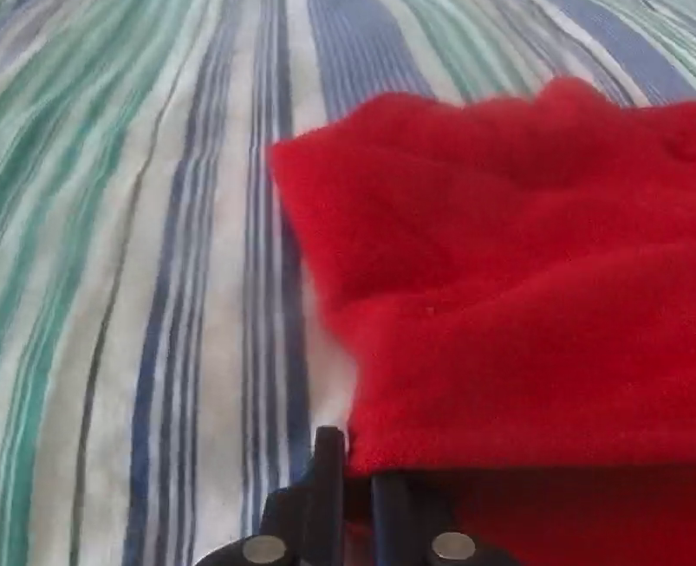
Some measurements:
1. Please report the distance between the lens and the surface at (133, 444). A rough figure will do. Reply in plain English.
From the viewpoint of this photo, the surface at (133, 444) is 0.12 m away.
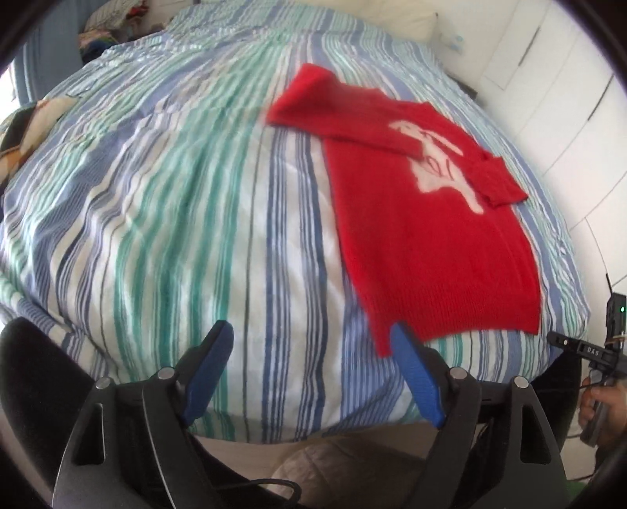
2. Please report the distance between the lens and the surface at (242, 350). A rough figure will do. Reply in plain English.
From the viewpoint of this photo, the surface at (242, 350) is 0.15 m away.
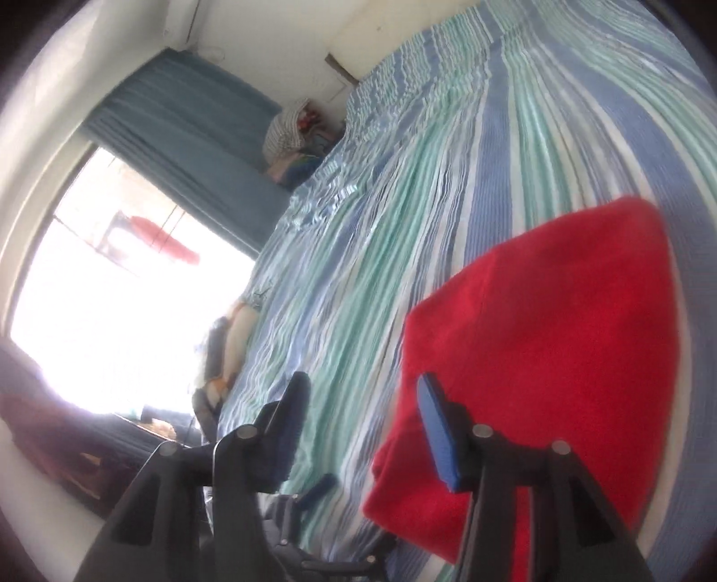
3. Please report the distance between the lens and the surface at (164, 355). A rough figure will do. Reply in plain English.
From the viewpoint of this photo, the surface at (164, 355) is 1.95 m away.
